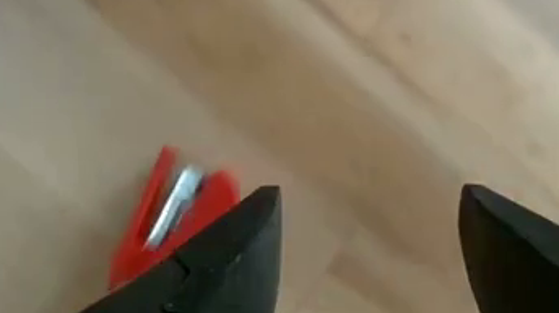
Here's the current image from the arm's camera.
What is the distance that the fingertips are from the small red stapler at (171, 214) (m)? Answer in JSON.
=> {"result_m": 0.059}
